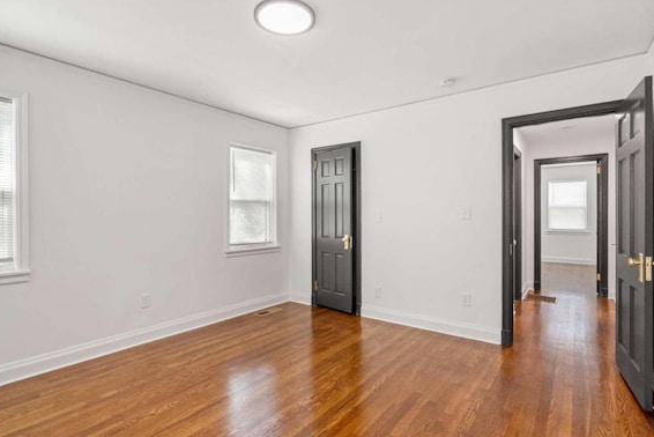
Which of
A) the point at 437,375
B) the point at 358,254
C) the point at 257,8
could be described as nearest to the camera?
the point at 257,8

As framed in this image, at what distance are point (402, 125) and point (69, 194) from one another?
135 inches

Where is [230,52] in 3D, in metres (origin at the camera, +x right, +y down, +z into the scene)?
(-0.77, -1.31, 2.85)

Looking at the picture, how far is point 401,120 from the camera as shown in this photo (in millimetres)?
4246

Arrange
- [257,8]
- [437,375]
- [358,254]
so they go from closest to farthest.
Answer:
[257,8] < [437,375] < [358,254]

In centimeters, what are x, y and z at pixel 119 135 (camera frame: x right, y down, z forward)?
(-197, -78, 338)

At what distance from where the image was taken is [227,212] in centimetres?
440

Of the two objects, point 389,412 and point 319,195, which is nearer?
point 389,412

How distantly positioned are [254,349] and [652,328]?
296cm

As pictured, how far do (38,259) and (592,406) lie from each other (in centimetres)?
419

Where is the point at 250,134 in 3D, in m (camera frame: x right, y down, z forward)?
(-1.02, -1.10, 4.73)

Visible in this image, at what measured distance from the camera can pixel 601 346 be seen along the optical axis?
3.53 metres

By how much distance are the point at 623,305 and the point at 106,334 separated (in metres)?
4.34

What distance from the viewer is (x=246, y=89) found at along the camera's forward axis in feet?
12.1

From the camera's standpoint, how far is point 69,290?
119 inches

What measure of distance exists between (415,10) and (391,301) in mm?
3074

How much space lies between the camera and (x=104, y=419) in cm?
220

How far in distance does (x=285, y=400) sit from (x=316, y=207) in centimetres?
293

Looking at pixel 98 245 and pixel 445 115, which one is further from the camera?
pixel 445 115

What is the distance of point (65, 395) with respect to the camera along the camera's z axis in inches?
97.7

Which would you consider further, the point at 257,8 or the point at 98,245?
the point at 98,245

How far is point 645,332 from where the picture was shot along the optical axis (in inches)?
90.3

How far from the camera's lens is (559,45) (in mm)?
2787
